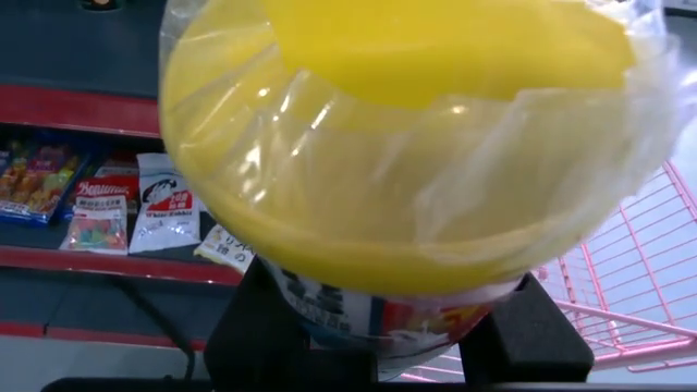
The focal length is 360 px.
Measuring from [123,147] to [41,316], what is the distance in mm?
584

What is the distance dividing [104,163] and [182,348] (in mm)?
566

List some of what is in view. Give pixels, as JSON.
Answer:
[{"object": "can", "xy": [361, 316]}, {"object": "yellow lid", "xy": [436, 45]}]

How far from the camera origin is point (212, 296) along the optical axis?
106.2 centimetres

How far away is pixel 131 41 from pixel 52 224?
50.5 centimetres

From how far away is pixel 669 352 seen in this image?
0.511 metres

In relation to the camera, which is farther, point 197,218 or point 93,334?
point 93,334

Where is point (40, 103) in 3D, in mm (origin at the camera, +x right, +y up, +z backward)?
(-322, 100, -376)

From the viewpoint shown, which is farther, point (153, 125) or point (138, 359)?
point (138, 359)

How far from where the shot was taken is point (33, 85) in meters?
0.371

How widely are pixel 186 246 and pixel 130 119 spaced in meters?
0.397

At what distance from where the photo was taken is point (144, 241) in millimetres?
714

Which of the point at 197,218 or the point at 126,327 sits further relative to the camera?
the point at 126,327

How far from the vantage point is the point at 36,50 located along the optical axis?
1.333 ft

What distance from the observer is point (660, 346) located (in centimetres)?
52.9

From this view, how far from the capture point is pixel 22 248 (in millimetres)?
698

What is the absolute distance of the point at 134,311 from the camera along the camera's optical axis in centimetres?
103.3

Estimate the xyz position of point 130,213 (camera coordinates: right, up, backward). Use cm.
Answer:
(-44.6, -3.2, -73.5)
